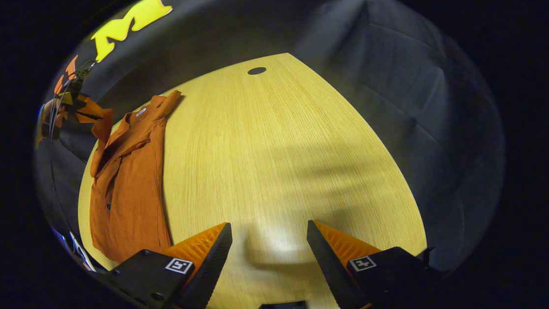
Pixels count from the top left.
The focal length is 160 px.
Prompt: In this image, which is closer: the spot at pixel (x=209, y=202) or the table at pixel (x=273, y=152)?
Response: The spot at pixel (x=209, y=202) sits closer.

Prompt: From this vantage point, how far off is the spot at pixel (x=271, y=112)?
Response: That's 28.7 cm.

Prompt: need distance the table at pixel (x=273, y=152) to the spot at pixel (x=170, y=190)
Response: It comes to 18.8 cm.

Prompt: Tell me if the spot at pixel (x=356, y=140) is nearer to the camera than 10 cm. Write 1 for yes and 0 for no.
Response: 0

